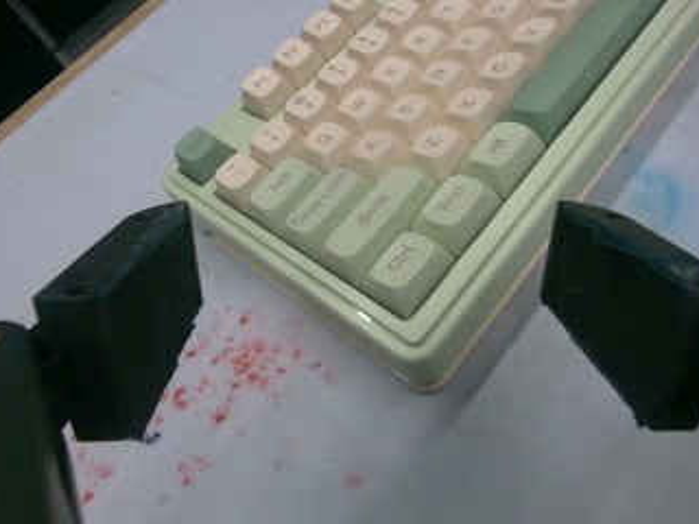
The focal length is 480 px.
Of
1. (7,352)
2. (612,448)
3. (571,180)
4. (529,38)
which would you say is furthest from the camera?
(529,38)

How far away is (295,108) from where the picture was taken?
18.0cm

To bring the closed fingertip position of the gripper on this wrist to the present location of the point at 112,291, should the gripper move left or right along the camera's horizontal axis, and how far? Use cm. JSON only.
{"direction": "left", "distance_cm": 4.0}

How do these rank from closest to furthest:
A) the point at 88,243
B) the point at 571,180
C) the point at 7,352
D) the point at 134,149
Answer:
the point at 7,352 → the point at 571,180 → the point at 88,243 → the point at 134,149

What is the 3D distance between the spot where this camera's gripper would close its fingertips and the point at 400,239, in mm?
31

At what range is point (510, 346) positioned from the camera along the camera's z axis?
13.7 cm

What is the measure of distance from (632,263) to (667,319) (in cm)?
1.1

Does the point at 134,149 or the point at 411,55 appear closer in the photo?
the point at 411,55

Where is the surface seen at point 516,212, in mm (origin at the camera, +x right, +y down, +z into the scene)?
(48, -14, 136)

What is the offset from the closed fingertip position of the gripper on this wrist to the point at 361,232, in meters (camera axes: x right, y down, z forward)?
(-0.001, -0.004, 0.033)

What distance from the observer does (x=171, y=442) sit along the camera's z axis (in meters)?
0.159

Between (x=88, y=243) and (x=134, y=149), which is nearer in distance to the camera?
(x=88, y=243)

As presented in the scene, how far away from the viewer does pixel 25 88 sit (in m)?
1.417

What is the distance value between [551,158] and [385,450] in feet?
0.323

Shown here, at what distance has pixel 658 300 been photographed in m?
0.074

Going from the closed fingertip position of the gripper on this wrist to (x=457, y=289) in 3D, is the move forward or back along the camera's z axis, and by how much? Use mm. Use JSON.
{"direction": "forward", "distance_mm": 21}

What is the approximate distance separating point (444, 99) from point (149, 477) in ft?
0.528

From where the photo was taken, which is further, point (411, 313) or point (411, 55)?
point (411, 55)

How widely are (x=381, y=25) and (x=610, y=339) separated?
157 mm

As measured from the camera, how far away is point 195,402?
0.164 meters

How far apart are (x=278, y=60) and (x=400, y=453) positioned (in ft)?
0.517

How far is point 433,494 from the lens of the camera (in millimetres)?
123

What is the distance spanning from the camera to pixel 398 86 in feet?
0.570

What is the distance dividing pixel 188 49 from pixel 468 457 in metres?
0.322

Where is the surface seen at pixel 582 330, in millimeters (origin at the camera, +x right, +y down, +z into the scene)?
(45, 13, 93)

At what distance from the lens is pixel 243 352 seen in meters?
0.169

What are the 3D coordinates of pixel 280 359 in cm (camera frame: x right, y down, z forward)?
(-2.4, 3.3, 16.2)
